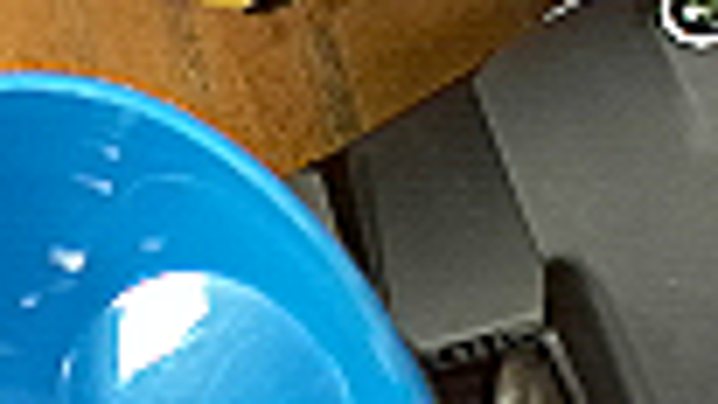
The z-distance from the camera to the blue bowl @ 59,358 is 0.175 m.
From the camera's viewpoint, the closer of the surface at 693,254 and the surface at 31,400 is the surface at 31,400.
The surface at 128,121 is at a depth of 0.121 m.
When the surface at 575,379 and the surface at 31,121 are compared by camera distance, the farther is the surface at 575,379.
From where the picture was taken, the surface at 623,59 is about 0.477 m away.
